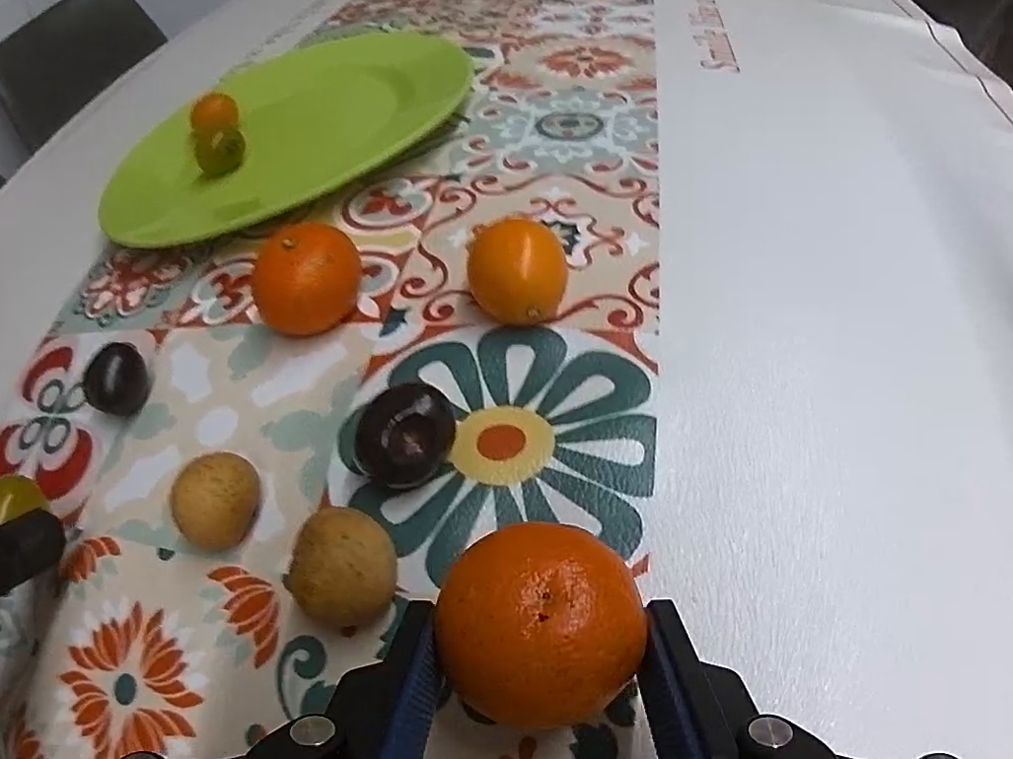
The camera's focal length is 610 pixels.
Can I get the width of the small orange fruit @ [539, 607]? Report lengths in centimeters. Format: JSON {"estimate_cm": 3.9}
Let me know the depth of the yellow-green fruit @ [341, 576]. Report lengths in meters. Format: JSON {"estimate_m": 0.130}
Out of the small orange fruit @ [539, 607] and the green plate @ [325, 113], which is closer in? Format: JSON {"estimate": "small orange fruit"}
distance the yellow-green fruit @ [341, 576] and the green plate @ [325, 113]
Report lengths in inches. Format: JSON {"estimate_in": 11.1}
